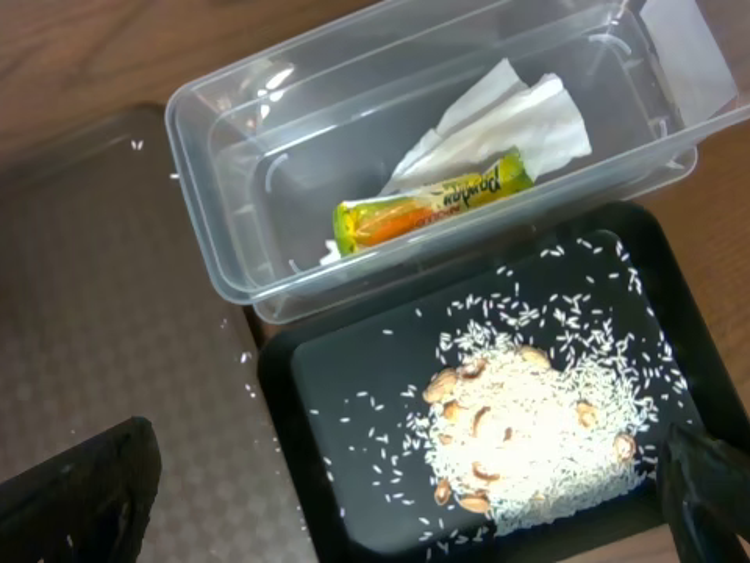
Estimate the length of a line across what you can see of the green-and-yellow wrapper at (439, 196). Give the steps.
True size ~ 13.2 cm
Edges: (334, 232), (524, 168)
Size in pixels = sqrt((524 - 334)**2 + (232 - 168)**2) = 200 px
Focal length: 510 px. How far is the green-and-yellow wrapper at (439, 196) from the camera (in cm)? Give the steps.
Distance from the camera = focal length * true size / size in pixels = 510 * 13.2 / 200 = 33.7 cm
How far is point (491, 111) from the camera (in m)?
0.344
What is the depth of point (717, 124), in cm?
26.6
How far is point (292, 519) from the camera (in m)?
0.349
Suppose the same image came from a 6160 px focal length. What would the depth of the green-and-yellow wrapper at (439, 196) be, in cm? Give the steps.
Distance from the camera = focal length * true size / size in pixels = 6160 * 13.2 / 200 = 406.6 cm
